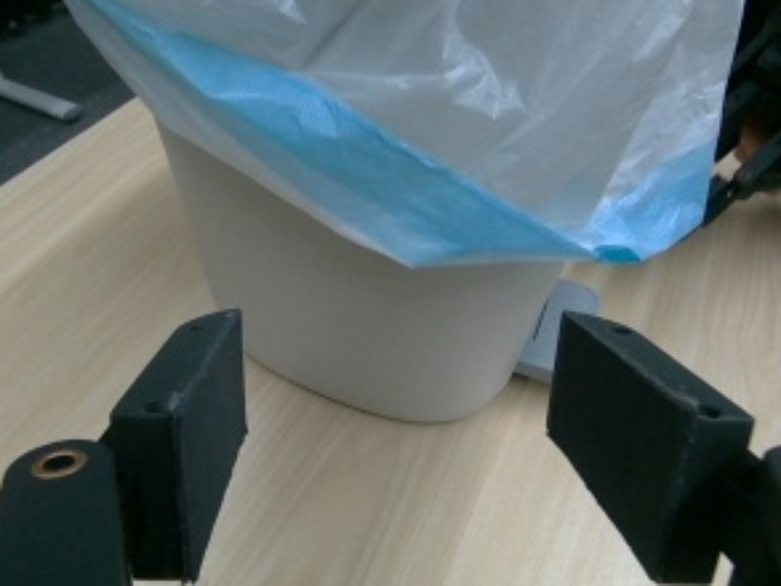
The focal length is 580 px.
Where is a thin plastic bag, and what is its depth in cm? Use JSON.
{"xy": [481, 126], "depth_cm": 14.2}
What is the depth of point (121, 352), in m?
0.337
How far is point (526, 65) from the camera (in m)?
0.135
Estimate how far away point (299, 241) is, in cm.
22.2
